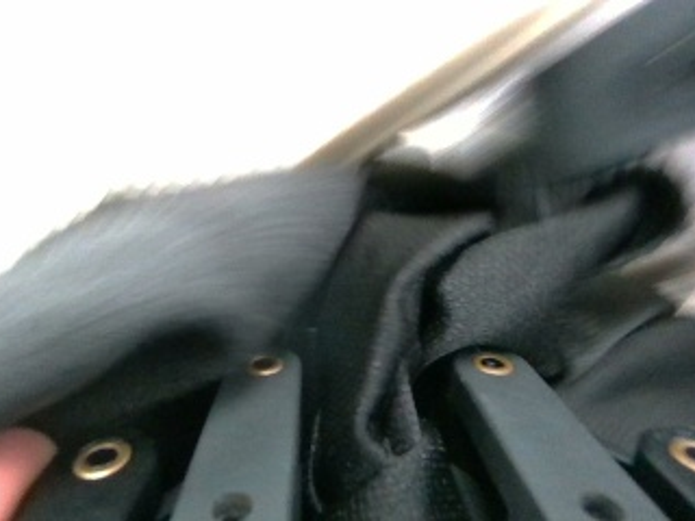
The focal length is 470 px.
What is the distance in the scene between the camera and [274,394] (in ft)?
0.22

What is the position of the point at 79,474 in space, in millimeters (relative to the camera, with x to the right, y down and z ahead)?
(-32, 26, 54)

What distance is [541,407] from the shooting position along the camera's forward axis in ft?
0.22

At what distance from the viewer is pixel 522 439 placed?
59 millimetres

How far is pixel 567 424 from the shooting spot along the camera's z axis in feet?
0.21

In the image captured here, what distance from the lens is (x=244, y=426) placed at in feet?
0.20

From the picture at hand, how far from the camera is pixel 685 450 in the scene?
0.06 metres

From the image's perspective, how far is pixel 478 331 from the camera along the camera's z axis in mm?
83

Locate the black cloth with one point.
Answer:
(400,315)

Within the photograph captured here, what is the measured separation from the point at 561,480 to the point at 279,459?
3.1 cm

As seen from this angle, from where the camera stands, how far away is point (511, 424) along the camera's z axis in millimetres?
62

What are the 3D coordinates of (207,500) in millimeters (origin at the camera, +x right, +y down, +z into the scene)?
(-15, 25, 48)
